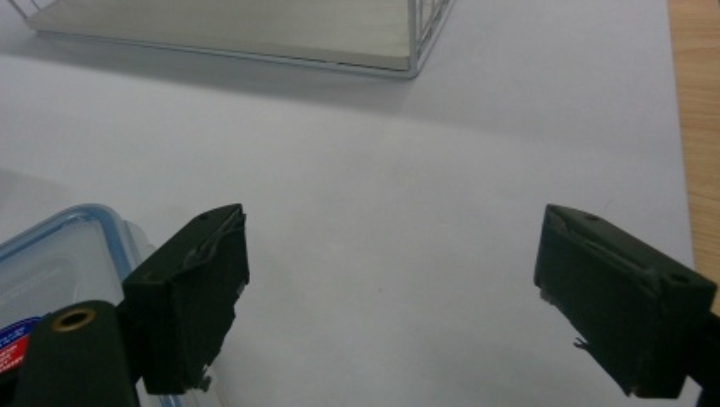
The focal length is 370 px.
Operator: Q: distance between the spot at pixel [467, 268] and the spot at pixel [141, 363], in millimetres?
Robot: About 128 mm.
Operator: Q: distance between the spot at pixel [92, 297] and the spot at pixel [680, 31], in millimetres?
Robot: About 351 mm.
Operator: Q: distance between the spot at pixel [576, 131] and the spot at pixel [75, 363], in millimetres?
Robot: About 224 mm.
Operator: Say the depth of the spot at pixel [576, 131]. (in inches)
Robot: I'd estimate 7.8 in.
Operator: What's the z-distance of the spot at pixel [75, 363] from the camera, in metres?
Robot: The spot at pixel [75, 363] sits about 0.052 m away.
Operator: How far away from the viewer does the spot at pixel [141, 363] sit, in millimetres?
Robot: That's 67 mm.
